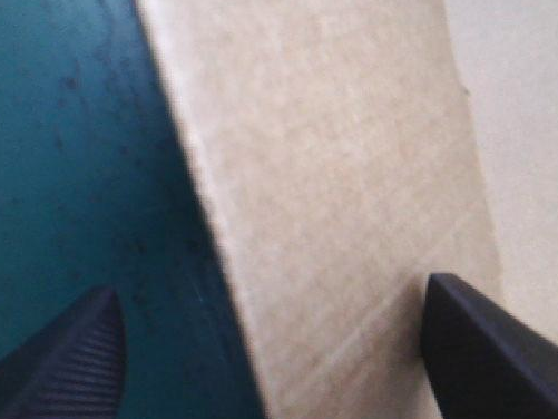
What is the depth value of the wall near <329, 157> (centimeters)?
Approximately 10.1 cm.

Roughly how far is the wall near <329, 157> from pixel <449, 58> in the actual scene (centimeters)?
Just about 8.4 cm.

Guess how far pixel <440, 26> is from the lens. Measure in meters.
0.161 m.

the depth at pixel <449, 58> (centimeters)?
The camera is 16.5 cm from pixel <449, 58>.

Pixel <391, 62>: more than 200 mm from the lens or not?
Nope.

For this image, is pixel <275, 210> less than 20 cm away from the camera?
Yep.

